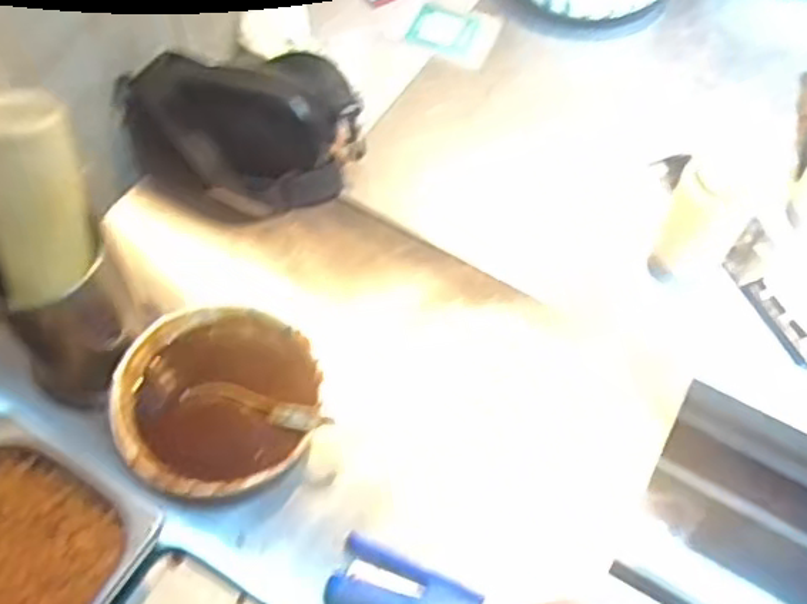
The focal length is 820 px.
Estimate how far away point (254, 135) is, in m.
0.785
